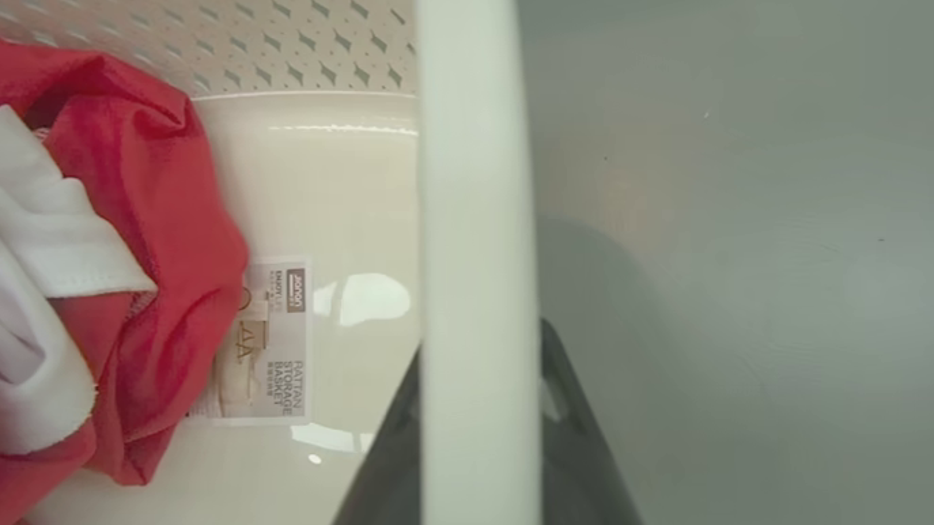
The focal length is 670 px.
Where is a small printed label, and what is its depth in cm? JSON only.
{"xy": [260, 380], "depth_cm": 23.6}
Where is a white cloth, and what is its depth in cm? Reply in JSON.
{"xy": [11, 244], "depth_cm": 18.2}
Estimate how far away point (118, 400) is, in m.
0.216
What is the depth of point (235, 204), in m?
0.240
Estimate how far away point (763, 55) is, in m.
0.201
